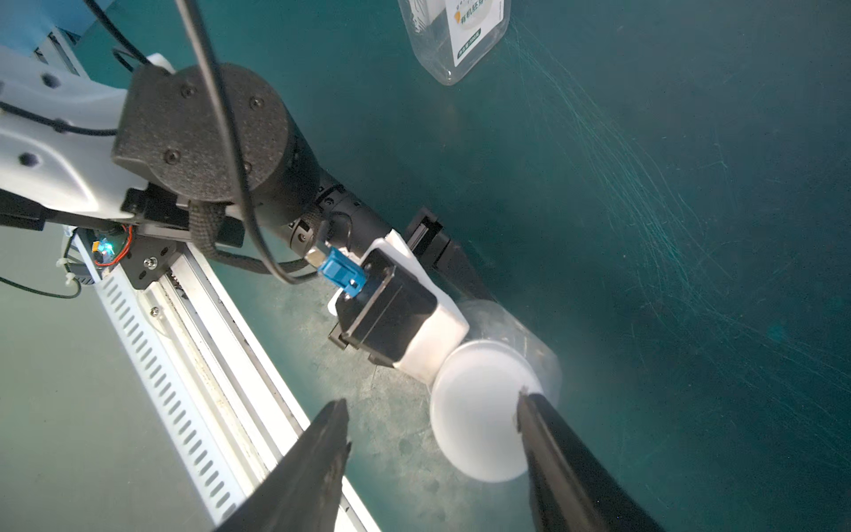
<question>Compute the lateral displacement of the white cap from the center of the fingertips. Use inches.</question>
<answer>0.8 inches right</answer>
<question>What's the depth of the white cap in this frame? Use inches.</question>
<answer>4.2 inches</answer>
